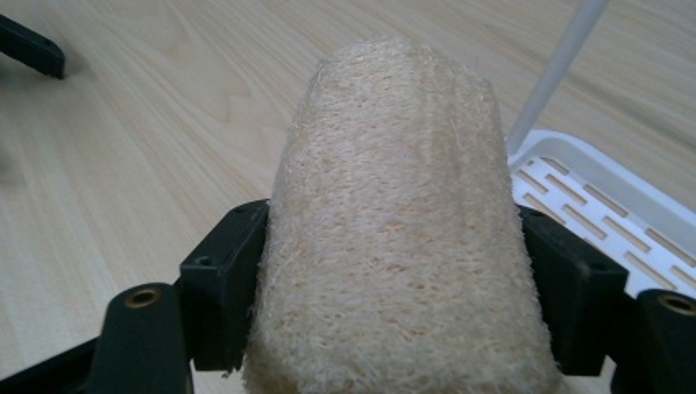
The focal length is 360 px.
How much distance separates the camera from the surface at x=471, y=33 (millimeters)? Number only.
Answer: 245
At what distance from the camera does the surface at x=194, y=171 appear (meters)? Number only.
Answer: 0.193
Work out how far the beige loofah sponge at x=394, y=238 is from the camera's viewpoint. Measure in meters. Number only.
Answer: 0.055
